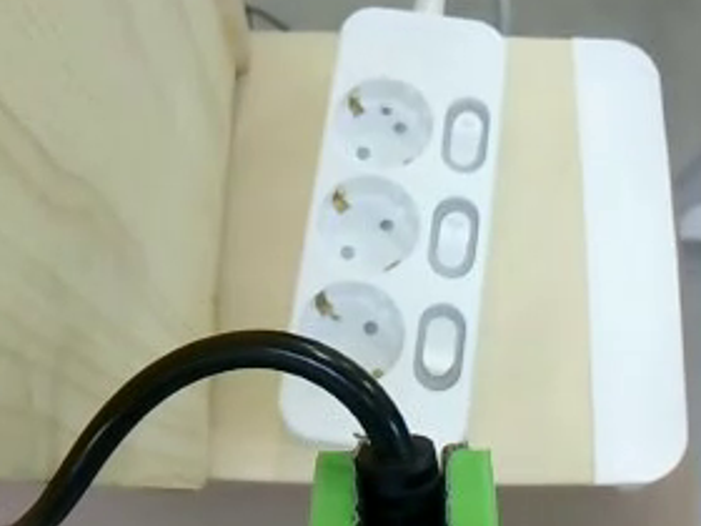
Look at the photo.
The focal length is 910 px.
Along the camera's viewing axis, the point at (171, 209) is 28.3 centimetres out.
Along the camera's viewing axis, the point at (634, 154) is 38.9 centimetres out.
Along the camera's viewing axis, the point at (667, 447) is 35.4 centimetres out.
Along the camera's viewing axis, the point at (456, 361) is 32.5 centimetres out.
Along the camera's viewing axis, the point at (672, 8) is 152.3 centimetres out.
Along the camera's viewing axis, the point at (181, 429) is 30.0 centimetres out.
